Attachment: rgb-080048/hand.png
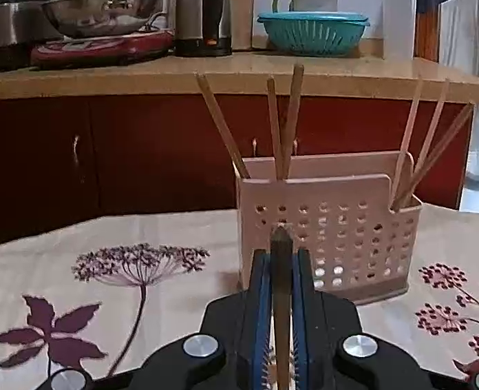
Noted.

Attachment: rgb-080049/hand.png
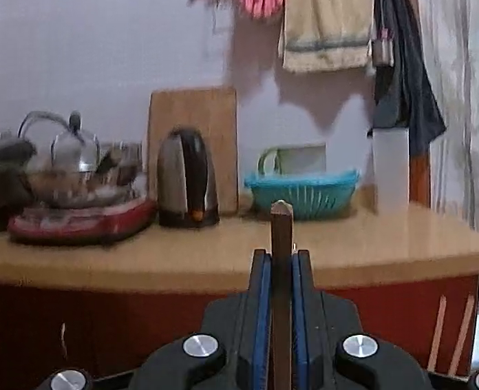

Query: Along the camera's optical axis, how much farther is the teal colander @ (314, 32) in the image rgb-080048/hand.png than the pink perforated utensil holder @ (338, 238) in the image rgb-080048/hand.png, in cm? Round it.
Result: 55
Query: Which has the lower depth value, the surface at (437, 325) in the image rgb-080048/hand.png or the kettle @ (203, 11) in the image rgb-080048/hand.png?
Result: surface at (437, 325) in the image rgb-080048/hand.png
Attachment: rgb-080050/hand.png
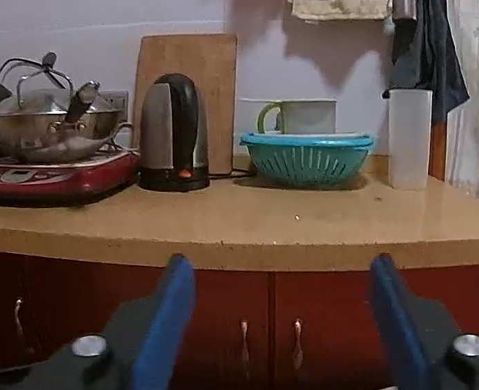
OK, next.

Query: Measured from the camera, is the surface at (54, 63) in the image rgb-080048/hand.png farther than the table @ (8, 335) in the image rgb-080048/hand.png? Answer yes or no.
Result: Yes.
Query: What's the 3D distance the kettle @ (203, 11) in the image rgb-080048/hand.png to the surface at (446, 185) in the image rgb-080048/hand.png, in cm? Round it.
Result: 66
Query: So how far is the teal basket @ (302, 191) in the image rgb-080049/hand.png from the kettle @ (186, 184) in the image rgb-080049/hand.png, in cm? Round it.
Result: 26
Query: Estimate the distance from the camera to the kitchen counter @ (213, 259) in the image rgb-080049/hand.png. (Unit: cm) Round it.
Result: 72
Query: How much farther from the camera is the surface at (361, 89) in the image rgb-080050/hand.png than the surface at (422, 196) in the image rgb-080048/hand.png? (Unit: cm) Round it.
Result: 27
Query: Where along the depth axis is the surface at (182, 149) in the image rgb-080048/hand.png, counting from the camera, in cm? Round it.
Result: 78
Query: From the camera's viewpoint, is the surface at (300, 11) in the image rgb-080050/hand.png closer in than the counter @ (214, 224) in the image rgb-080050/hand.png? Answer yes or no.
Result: No.
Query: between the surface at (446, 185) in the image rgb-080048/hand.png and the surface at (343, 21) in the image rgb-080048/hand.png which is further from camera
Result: surface at (343, 21) in the image rgb-080048/hand.png
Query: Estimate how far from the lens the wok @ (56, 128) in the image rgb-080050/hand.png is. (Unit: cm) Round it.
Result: 71
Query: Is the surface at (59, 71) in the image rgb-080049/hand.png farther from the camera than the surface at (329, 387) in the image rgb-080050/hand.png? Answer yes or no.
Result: Yes.
